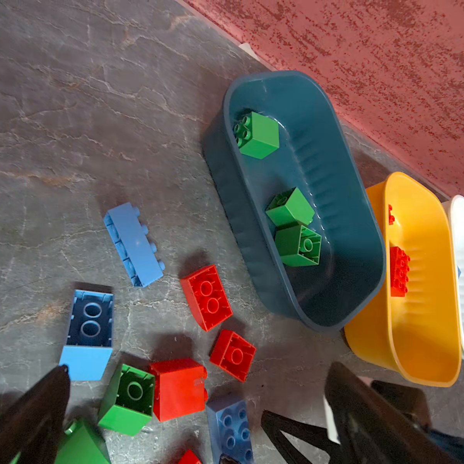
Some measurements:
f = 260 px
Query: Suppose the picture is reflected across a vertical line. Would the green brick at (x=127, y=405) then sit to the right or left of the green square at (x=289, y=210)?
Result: right
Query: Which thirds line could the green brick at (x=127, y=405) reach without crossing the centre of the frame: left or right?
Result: left
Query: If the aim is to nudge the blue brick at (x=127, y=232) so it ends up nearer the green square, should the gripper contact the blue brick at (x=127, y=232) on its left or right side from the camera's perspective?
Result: left
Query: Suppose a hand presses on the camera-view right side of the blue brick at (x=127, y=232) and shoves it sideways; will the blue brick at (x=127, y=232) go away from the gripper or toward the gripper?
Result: away from the gripper
